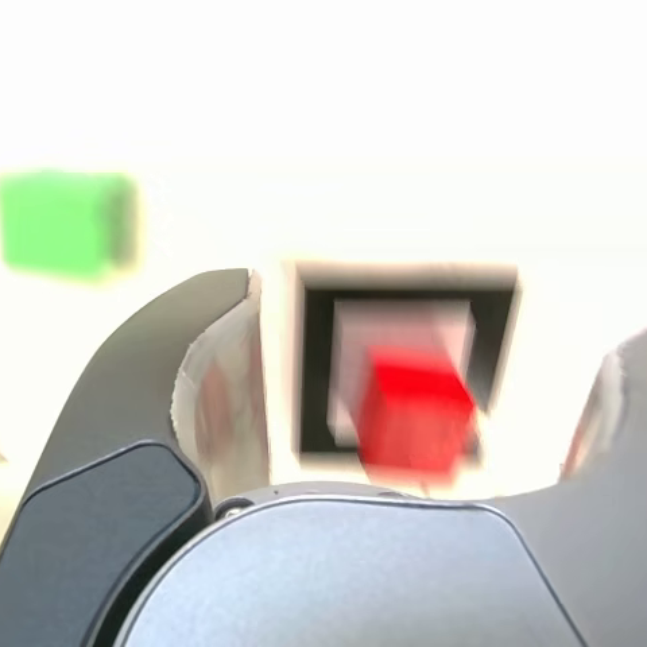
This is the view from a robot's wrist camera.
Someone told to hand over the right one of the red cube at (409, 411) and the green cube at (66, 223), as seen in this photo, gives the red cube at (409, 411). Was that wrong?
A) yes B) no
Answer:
B
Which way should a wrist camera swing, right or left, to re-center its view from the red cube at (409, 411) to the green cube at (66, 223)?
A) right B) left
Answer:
B
